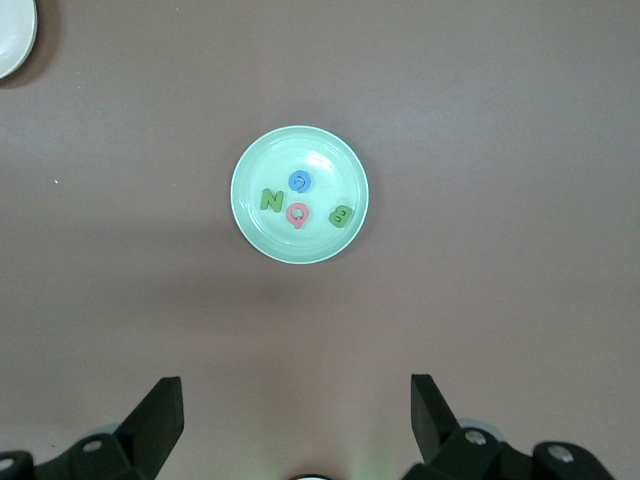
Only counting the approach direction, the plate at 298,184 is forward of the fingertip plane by 0.42 m.
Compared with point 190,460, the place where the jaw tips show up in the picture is higher.
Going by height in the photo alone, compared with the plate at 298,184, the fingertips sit lower.
